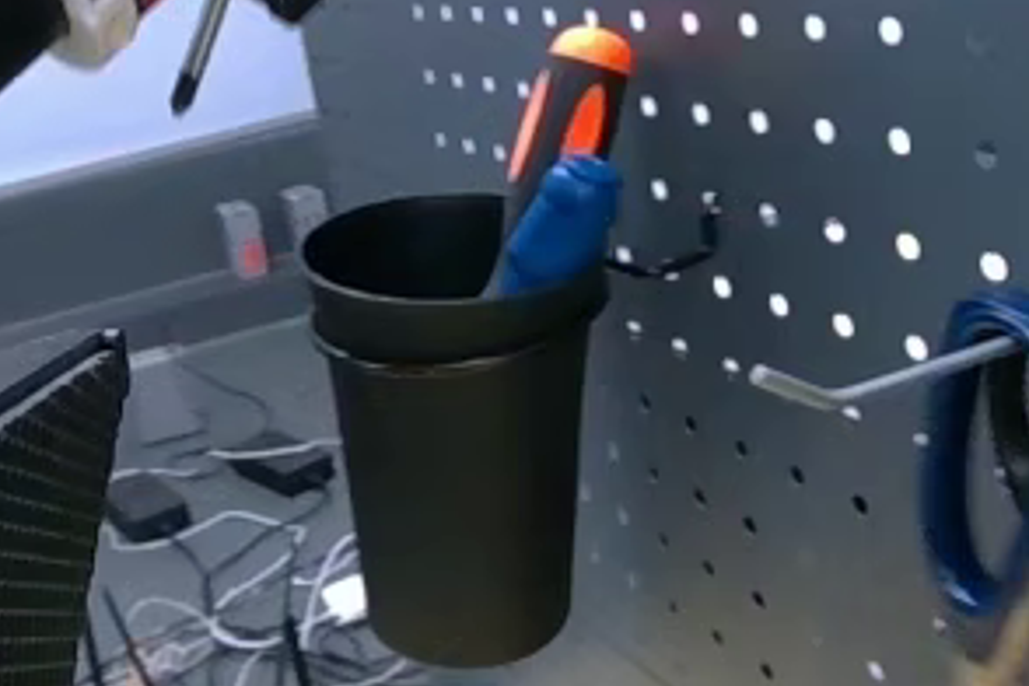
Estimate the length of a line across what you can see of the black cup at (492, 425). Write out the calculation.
Actual size ≈ 6.7 cm
Edges: (343, 448), (579, 412)
Size in pixels = √((579 − 343)² + (448 − 412)²) = 239 px
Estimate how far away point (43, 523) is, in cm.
8.5
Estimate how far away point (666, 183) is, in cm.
38.7
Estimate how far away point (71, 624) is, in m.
0.09
